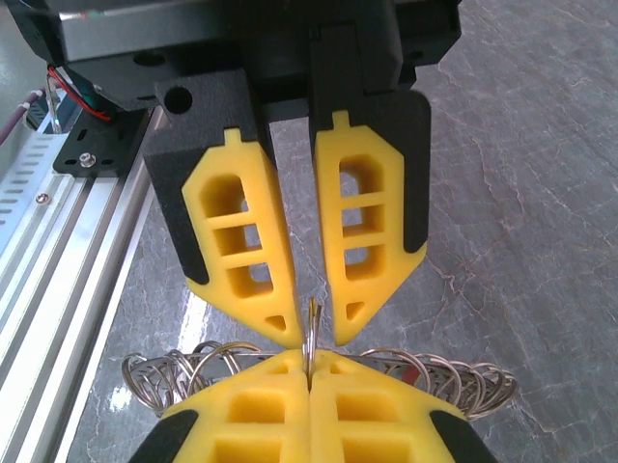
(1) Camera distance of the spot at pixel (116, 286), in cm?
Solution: 28.3 cm
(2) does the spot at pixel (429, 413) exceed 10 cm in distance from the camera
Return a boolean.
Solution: false
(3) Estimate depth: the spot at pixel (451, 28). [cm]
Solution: 10.2 cm
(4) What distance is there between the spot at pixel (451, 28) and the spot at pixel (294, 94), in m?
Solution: 0.048 m
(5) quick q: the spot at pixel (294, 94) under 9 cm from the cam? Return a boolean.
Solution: false
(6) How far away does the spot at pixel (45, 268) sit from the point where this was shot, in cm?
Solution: 29.4 cm
